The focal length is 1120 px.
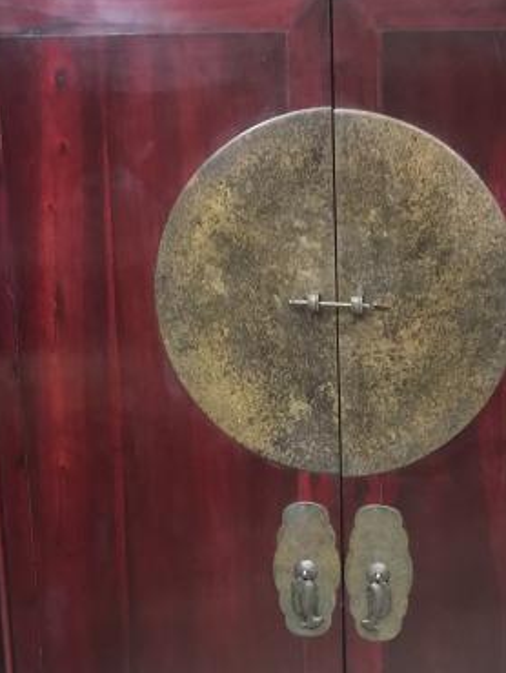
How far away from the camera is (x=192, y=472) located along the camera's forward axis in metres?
1.57

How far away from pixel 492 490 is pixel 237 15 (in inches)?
27.7

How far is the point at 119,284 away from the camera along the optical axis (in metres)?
1.56

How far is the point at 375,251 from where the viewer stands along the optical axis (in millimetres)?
1479

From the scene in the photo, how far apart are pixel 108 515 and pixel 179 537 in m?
0.11

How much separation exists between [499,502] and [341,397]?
0.27 metres

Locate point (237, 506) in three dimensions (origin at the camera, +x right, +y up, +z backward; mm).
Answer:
(-22, -239, -1569)

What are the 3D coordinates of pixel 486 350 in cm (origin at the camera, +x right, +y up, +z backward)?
(31, -2, -148)

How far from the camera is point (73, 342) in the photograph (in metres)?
1.57

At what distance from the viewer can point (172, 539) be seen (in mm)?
1593

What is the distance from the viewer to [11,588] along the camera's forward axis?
163 cm

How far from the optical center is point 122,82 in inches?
60.0

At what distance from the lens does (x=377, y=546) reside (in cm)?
154

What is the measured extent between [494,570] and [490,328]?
0.34 m

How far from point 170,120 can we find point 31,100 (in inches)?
7.2

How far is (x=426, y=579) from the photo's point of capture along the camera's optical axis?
1.54m

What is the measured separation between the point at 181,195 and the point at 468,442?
0.51m

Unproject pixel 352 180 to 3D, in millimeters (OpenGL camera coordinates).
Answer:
(129, 198, -1475)
